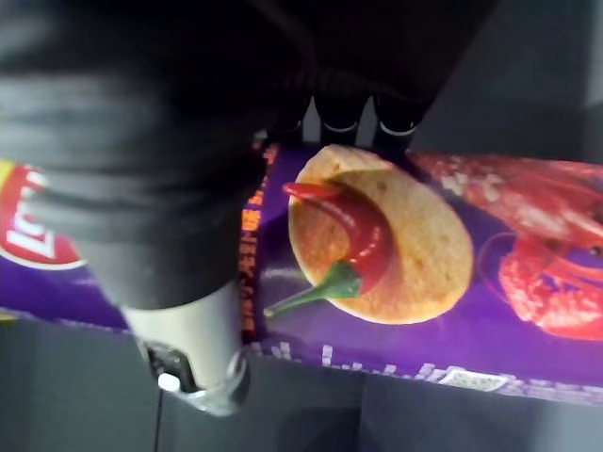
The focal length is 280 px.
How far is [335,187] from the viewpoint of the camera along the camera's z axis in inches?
3.38

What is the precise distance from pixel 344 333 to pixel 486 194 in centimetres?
5.8

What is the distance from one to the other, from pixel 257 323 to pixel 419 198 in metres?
0.060

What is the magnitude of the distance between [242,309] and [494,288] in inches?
2.77

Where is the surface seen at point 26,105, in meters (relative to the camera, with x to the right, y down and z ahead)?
(-0.038, -0.019, 0.040)

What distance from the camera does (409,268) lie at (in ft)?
0.264

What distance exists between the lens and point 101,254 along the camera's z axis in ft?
0.175

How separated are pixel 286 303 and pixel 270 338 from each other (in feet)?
0.040

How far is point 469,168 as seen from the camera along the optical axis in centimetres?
8.8

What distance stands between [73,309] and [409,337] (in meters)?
0.103

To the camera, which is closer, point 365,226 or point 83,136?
point 83,136

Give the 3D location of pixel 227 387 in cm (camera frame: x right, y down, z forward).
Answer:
(-1.8, 4.1, 7.8)

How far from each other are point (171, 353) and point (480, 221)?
0.291 feet

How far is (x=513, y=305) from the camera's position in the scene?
7.7 centimetres

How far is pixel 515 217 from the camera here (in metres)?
0.079

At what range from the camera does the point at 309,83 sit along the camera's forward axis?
0.087m

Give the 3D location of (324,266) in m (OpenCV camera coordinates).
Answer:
(0.009, 0.008, 0.080)

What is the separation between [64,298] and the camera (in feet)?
0.290

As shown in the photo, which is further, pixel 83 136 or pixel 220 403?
pixel 220 403

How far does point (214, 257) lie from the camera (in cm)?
6.0
